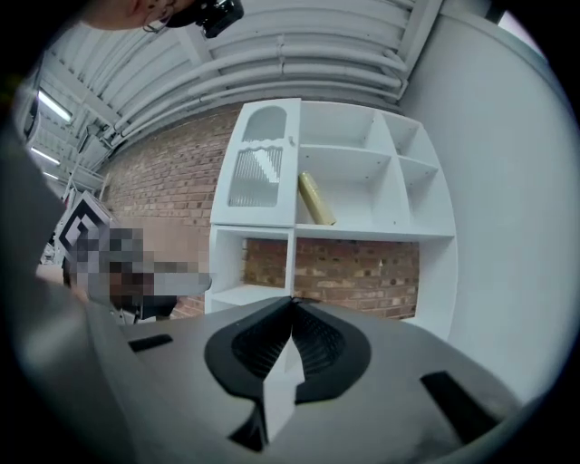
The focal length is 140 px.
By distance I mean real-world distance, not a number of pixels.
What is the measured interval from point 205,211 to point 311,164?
2.357ft

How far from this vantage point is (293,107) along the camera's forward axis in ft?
1.68

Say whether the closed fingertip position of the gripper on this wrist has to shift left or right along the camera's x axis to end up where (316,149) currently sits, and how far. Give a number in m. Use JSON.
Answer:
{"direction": "right", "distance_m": 0.107}

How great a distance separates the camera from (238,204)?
456 mm

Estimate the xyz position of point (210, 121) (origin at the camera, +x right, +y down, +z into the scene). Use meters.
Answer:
(-0.764, -1.035, 0.985)

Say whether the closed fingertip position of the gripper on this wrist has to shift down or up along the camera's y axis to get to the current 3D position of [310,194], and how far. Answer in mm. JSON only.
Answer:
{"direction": "up", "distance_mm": 184}

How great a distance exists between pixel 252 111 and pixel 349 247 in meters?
0.86

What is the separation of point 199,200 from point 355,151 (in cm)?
96.2

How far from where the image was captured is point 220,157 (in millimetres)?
879

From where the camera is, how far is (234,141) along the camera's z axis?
501 mm

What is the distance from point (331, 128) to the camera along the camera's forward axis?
66.6cm

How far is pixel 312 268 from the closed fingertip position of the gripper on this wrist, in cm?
62.8

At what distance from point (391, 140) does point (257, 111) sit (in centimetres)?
64.2

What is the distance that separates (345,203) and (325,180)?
0.527 feet

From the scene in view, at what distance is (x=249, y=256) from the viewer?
73.4cm

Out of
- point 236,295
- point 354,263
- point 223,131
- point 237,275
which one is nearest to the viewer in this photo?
point 236,295

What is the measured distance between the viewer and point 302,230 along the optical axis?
1.505 feet

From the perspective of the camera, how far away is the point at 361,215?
2.148 feet

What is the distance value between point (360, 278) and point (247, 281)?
0.62 m

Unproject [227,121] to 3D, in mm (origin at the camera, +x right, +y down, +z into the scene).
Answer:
(-568, -965, 958)

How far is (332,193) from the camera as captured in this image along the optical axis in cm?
68.2

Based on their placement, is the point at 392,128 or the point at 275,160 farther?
the point at 392,128

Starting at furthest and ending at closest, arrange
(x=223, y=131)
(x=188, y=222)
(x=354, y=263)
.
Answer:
(x=223, y=131), (x=188, y=222), (x=354, y=263)

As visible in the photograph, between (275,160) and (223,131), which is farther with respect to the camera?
(223,131)

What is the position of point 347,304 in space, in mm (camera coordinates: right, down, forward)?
(306, 399, 661)

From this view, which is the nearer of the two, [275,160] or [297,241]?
[275,160]

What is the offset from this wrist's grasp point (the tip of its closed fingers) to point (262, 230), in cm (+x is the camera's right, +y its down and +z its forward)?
(-8.7, -5.3, 33.2)
